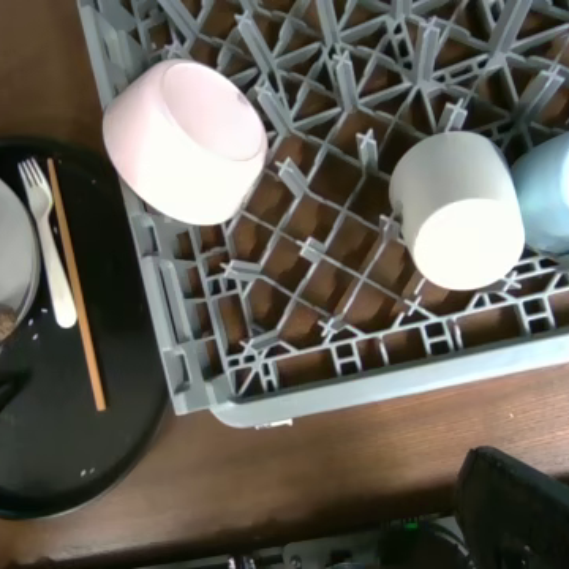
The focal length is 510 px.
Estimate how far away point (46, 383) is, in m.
0.491
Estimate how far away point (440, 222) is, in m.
0.279
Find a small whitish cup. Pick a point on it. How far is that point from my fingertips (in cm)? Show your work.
Where the fingertips would meet: at (220, 471), depth ≈ 9.5 cm
Small whitish cup: at (452, 187), depth ≈ 28.0 cm
Forward = object depth − fingertip depth = 28.0 − 9.5 = 18.5 cm
Right of the fingertips ≈ 12.7 cm
Down from the fingertips ≈ -8.8 cm
Distance = √(forward² + right² + down²) = √(18.5² + 12.7² + (-8.8)²) = 24.1 cm
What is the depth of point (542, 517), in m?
0.072
